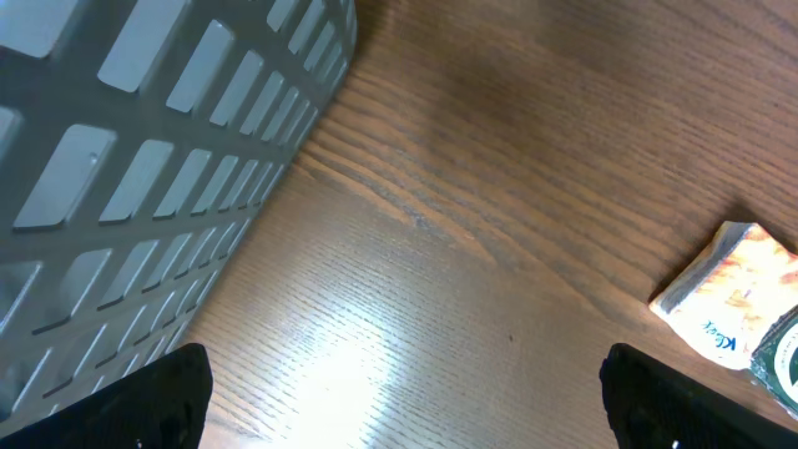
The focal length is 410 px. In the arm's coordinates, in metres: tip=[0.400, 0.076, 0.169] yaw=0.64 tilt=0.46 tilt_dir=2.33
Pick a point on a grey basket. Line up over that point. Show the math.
Grey basket: at (167, 92)
Spot straight below the gripper: (416, 275)
Offset right in the picture ≈ -0.068 m
Offset up in the picture ≈ 0.072 m
Picture right, in the arm's axes = (cos(yaw), sin(yaw)) = (cos(0.64), sin(0.64)) = (0.802, 0.597)
Picture up, in the arm's axes = (-sin(yaw), cos(yaw)) = (-0.597, 0.802)
Move = offset right × picture right + offset up × picture up = -0.068 × (0.802, 0.597) + 0.072 × (-0.597, 0.802) = (-0.098, 0.017) m
Goal = tip + move = (0.400, 0.076) + (-0.098, 0.017) = (0.302, 0.093) m
Length of the move = √((-0.098)² + 0.017²) = 0.099 m
Lined up to begin with (within 0.02 m)? 0.099 ≥ 0.02, so no
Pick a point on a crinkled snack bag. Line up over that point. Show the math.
Crinkled snack bag: at (732, 293)
Spot straight below the gripper: (416, 275)
Offset right in the picture ≈ 0.184 m
Offset up in the picture ≈ -0.004 m
Picture right, in the arm's axes = (cos(yaw), sin(yaw)) = (cos(0.64), sin(0.64)) = (0.802, 0.597)
Picture up, in the arm's axes = (-sin(yaw), cos(yaw)) = (-0.597, 0.802)
Move = offset right × picture right + offset up × picture up = 0.184 × (0.802, 0.597) + (-0.004) × (-0.597, 0.802) = (0.150, 0.107) m
Goal = tip + move = (0.400, 0.076) + (0.150, 0.107) = (0.550, 0.183) m
Length of the move = √(0.150² + 0.107²) = 0.184 m
Lined up to begin with (within 0.02 m)? 0.184 ≥ 0.02, so no
